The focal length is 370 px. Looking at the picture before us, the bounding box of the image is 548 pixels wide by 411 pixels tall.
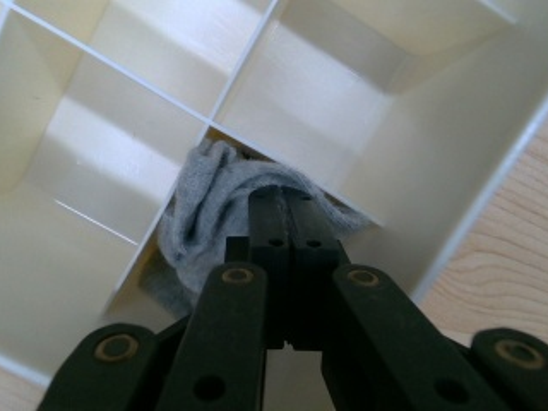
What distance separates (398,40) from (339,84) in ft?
0.09

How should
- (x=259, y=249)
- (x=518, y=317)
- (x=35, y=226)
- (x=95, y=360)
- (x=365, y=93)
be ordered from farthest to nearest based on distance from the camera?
(x=518, y=317) → (x=365, y=93) → (x=35, y=226) → (x=259, y=249) → (x=95, y=360)

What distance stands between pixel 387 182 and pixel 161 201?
87mm

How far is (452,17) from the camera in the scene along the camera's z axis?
0.389 ft

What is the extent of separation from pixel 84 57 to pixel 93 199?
2.16 inches

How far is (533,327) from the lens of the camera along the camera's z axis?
18.2 centimetres

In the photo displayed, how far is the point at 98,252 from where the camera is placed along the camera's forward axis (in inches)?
5.37

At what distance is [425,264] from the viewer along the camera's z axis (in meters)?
0.09

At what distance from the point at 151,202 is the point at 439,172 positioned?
105mm

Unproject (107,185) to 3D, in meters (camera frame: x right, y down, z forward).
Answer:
(-0.068, -0.008, 0.146)

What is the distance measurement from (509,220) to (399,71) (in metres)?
0.08

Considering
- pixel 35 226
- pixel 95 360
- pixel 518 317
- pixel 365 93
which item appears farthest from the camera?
pixel 518 317

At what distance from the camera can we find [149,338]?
2.22 inches

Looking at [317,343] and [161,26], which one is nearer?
[317,343]

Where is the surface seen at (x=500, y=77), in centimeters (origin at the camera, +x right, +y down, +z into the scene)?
(5.8, -3.3, 9.9)

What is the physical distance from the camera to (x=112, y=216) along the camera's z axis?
0.486ft

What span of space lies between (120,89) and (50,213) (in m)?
0.06

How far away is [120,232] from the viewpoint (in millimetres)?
150

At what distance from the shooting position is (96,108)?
0.14 m

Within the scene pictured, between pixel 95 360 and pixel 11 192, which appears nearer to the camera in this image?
pixel 95 360

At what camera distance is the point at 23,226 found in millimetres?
123

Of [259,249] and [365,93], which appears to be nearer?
[259,249]

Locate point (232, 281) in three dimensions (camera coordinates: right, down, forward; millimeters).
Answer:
(-8, 14, 68)
